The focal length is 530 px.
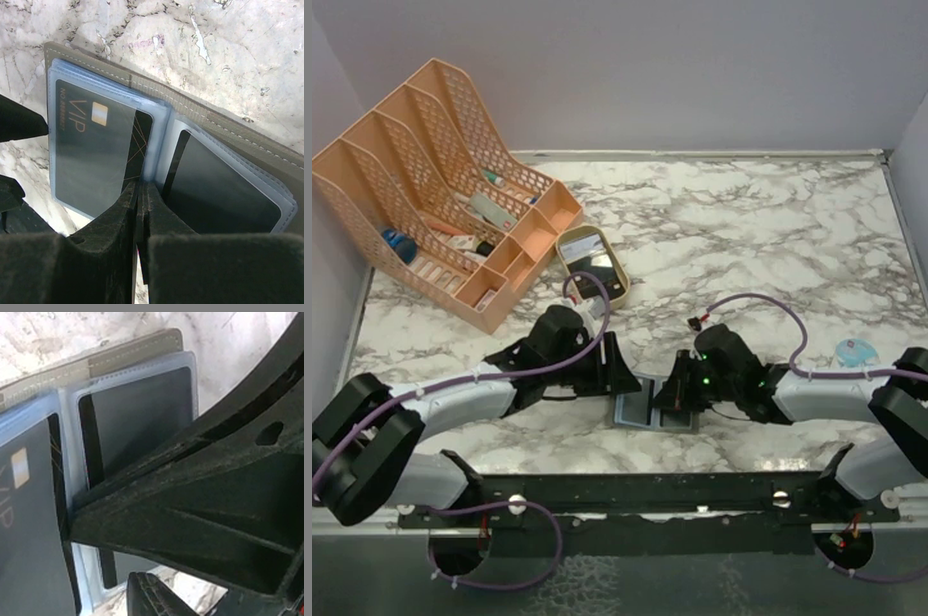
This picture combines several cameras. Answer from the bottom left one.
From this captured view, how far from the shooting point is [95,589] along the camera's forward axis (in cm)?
21.6

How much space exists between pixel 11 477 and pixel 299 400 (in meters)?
0.09

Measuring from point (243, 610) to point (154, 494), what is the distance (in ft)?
0.66

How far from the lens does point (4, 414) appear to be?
0.17m

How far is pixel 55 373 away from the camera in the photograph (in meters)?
0.19

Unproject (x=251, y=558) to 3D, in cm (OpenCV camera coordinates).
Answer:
(3.6, 3.5, 19.8)

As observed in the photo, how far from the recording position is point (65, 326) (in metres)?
0.19

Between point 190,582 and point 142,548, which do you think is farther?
point 190,582

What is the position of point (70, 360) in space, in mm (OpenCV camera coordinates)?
(-30, -37, 196)

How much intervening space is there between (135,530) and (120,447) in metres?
0.04

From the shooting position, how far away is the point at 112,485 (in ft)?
0.65

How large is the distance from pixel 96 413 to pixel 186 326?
0.247ft

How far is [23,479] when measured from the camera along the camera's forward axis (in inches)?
6.67

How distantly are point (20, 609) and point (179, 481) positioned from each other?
0.226 feet

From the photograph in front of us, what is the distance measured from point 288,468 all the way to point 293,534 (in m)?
0.02

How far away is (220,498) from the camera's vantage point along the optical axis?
0.19 m

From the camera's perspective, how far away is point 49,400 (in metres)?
0.18

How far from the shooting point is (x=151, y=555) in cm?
19.7

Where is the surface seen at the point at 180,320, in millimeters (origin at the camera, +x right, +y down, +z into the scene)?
(11, -62, 246)
